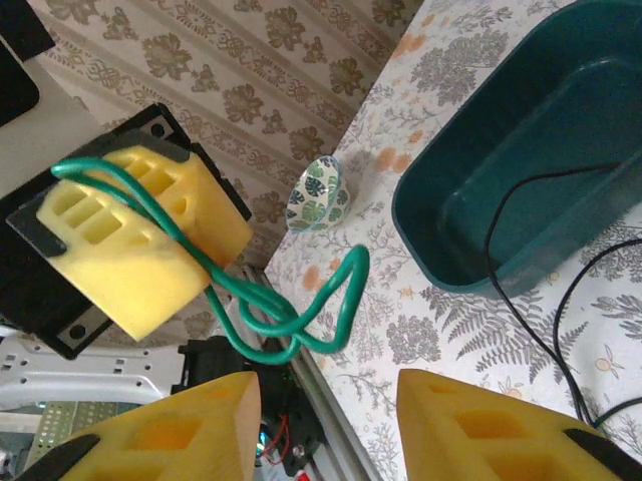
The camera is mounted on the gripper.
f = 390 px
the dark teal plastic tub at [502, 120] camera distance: 37.7 centimetres
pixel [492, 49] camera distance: 46.2 centimetres
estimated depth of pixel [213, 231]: 10.9 centimetres
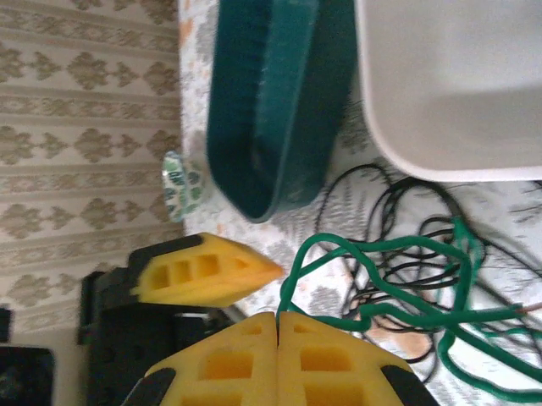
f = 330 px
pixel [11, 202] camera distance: 60.1 centimetres
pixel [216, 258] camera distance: 14.8 centimetres
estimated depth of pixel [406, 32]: 20.6 centimetres
